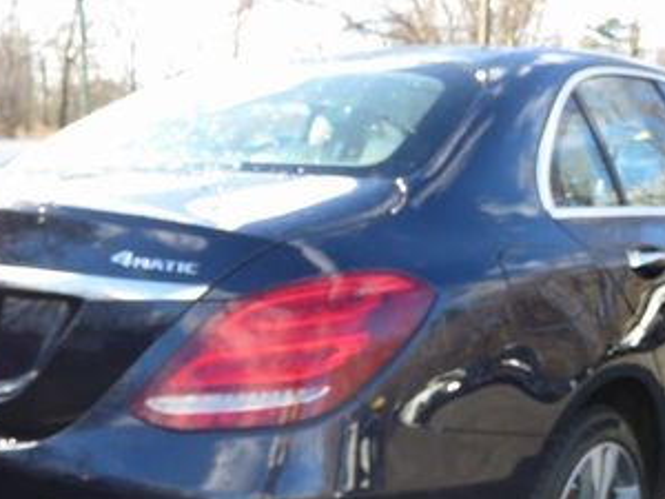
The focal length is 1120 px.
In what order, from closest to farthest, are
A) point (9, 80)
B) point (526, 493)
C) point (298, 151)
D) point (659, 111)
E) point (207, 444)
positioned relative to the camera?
point (207, 444) → point (526, 493) → point (298, 151) → point (659, 111) → point (9, 80)

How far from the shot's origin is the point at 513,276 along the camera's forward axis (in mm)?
2330

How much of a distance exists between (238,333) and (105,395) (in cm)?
27

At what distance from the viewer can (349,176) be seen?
2433 mm

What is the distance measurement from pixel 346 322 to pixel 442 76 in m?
1.08

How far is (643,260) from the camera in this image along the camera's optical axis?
280 cm

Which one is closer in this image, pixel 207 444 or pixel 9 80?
pixel 207 444

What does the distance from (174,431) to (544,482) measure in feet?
2.82

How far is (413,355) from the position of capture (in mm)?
2054

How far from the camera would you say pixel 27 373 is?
6.80ft

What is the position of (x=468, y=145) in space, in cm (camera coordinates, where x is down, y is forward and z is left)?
(-23, 252, -30)

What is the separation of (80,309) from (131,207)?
0.89 ft

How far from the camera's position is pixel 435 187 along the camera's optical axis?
7.74 feet

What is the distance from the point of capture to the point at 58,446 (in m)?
1.99

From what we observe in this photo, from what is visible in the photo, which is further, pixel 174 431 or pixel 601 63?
pixel 601 63

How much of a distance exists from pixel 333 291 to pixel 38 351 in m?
0.56

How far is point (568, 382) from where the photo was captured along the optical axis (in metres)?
2.41

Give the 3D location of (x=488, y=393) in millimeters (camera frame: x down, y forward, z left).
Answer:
(287, 2206, -312)

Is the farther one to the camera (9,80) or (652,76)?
(9,80)

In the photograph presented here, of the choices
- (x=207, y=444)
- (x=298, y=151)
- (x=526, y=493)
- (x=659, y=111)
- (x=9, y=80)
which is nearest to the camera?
(x=207, y=444)

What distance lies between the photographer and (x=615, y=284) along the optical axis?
2.66 m

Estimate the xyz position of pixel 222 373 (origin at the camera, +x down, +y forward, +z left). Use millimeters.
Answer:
(216, 1937, 191)

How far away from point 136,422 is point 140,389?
6 centimetres
